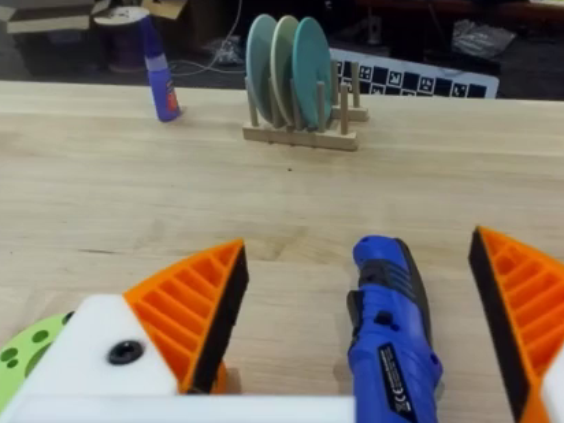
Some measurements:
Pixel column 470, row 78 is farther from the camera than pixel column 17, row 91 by 28.5 inches.
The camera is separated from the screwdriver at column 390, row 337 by 11.5 inches.
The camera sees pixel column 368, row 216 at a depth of 17.6 inches.
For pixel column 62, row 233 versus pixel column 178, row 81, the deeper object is pixel column 178, row 81.
